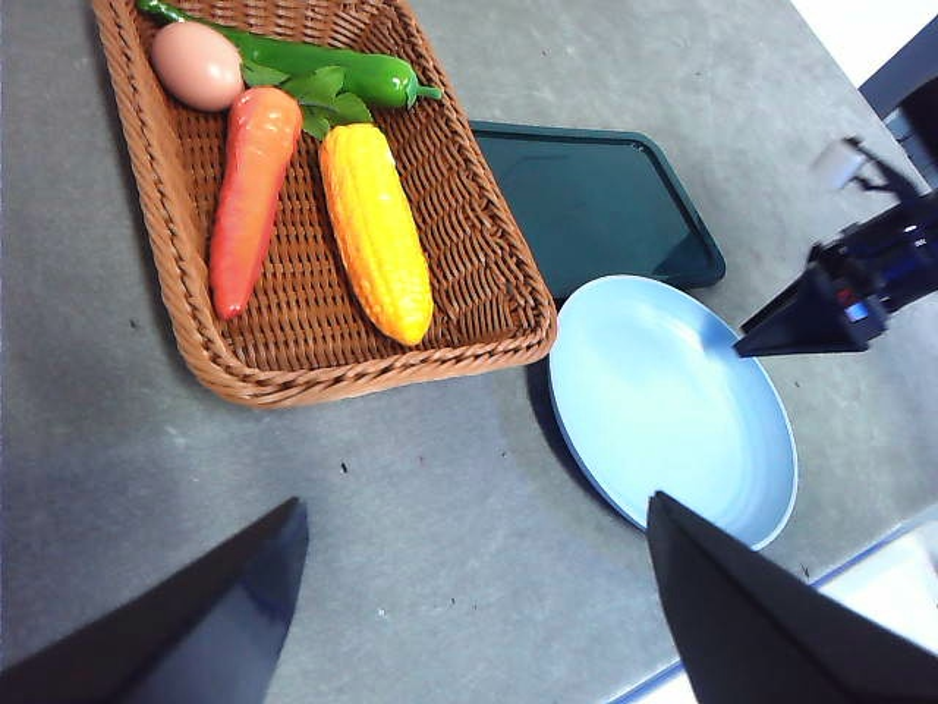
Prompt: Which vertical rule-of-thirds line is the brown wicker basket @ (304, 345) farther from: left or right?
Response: right

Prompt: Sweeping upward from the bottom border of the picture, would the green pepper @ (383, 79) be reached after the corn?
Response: yes

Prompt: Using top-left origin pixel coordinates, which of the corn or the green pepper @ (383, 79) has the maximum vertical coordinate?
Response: the corn

